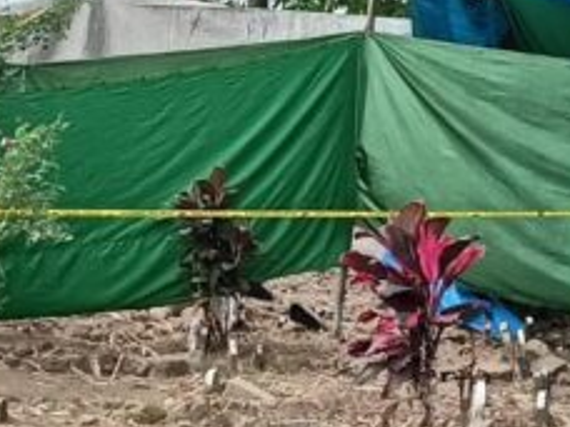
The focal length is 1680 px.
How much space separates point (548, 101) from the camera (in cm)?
888

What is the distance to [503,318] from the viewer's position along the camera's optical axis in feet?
29.5

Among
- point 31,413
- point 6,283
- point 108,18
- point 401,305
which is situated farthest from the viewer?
point 108,18

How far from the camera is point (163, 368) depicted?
27.1 ft

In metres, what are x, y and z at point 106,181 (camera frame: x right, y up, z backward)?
(-0.95, 0.17, -8.85)

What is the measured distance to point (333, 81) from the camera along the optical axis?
9392mm

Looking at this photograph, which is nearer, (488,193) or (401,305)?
(401,305)

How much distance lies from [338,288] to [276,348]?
789 millimetres

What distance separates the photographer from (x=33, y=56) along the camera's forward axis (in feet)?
33.0

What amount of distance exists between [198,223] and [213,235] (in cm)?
10

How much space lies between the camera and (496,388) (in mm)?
8151

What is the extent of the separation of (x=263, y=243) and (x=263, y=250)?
4cm

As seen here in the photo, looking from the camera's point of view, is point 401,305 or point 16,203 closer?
point 401,305

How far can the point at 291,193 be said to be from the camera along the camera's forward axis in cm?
929

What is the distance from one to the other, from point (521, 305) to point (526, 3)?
2.26m

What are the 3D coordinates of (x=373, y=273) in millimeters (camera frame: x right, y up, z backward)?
(273, -185, -5214)

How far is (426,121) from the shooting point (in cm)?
920

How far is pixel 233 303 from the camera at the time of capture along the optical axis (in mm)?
8689

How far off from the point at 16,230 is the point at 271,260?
1703mm

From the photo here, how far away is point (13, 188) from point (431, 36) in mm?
3344

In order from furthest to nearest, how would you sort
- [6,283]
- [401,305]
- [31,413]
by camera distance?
[6,283] → [31,413] → [401,305]

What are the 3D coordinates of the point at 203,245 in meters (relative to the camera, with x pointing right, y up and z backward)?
(-0.42, -0.17, -8.60)
